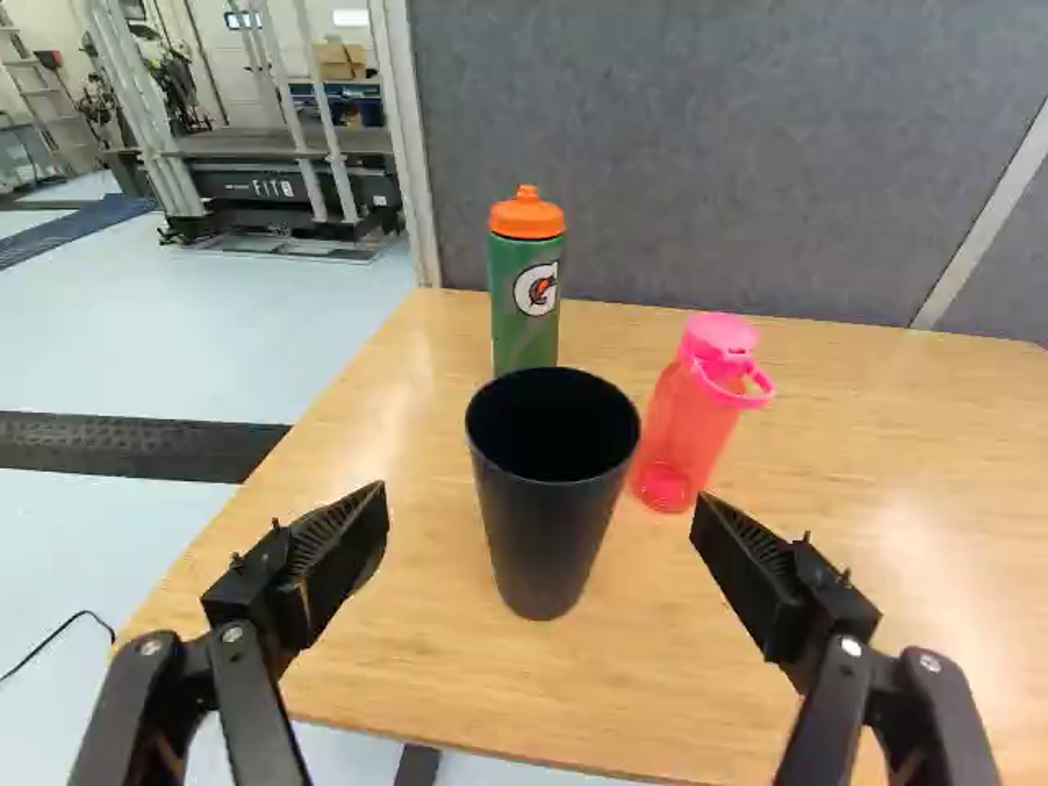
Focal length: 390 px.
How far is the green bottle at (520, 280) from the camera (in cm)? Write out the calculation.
True size ≈ 7.1 cm
Edges: (487, 280), (559, 280)
Size in pixels = 559 − 487 = 72 px
Distance from the camera = focal length × true size / size in pixels = 390 × 7.1 / 72 = 38.5 cm
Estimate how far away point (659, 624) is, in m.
0.285
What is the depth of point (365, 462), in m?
0.390
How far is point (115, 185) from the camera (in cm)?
407.6
